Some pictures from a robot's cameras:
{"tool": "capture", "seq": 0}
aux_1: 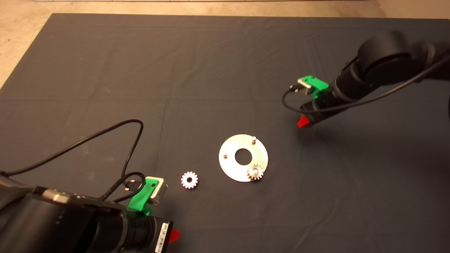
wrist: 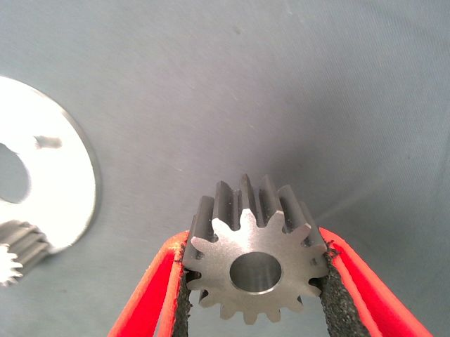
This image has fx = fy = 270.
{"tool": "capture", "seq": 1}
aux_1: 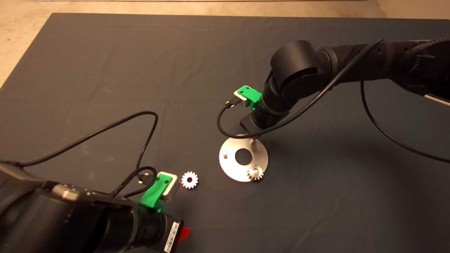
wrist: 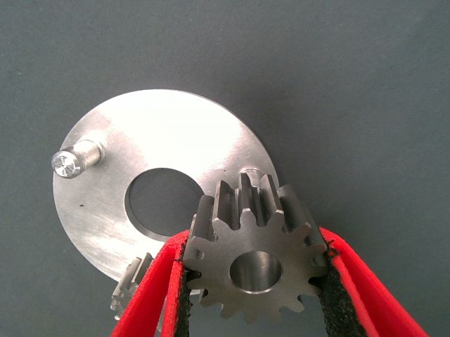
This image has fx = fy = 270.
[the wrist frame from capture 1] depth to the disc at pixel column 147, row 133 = 0.142 metres
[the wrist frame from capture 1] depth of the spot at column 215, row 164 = 0.146 metres
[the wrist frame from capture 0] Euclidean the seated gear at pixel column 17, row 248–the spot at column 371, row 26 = 0.262 metres
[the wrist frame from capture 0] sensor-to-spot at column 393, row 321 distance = 0.061 metres
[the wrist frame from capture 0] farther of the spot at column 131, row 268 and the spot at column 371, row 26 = the spot at column 131, row 268
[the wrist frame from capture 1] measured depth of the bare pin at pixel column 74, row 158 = 0.123 metres
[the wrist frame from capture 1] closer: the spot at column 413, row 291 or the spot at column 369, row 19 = the spot at column 369, row 19
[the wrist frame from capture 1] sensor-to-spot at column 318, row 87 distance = 0.138 metres
